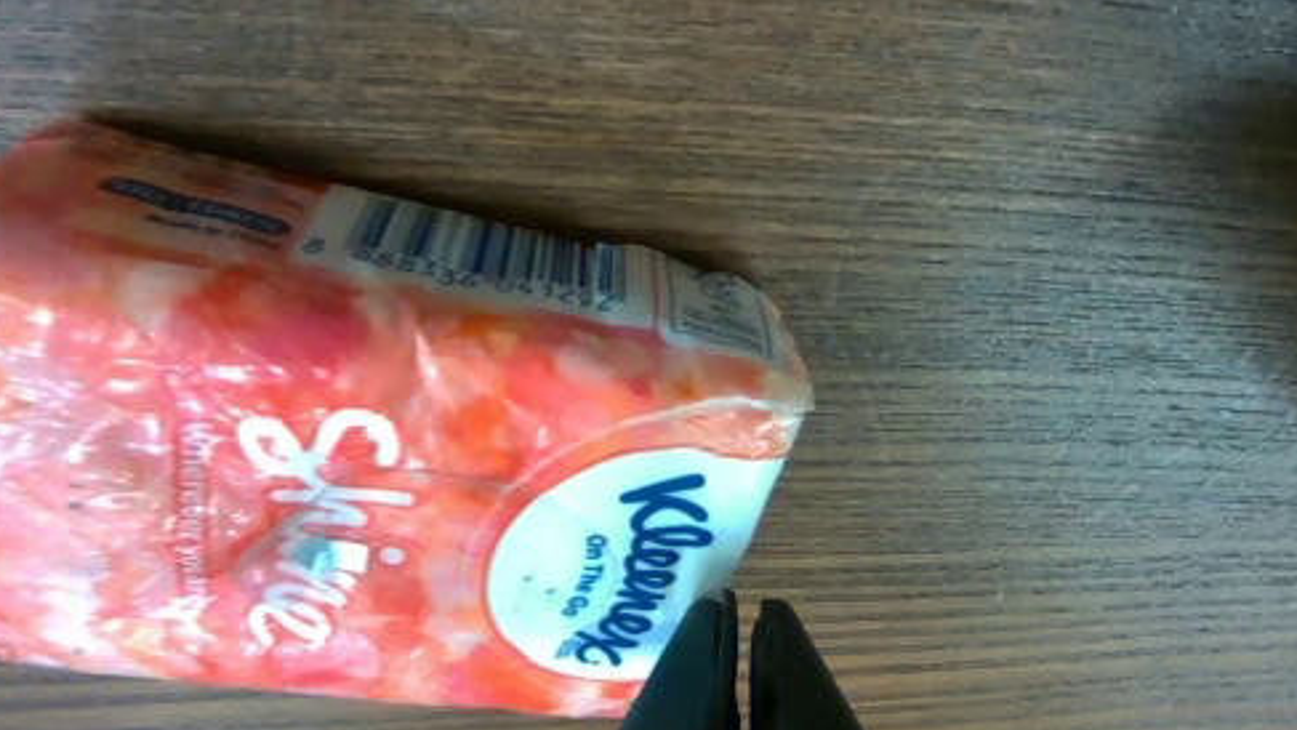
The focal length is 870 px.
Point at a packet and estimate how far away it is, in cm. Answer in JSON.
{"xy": [363, 435], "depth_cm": 7.6}
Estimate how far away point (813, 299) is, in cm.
10.2
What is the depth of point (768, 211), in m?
0.095
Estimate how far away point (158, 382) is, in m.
0.071
